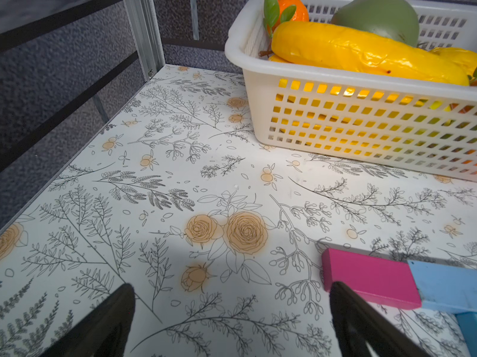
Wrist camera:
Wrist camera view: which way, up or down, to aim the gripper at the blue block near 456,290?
Down

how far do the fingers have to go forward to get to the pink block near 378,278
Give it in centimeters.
3.8 centimeters

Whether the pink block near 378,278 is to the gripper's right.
Yep

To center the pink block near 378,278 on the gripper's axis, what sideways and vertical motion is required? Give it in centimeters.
11.0 centimeters right, 4.1 centimeters down

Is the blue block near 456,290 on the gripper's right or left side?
Right

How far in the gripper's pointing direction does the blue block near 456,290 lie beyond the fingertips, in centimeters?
3.2 centimeters

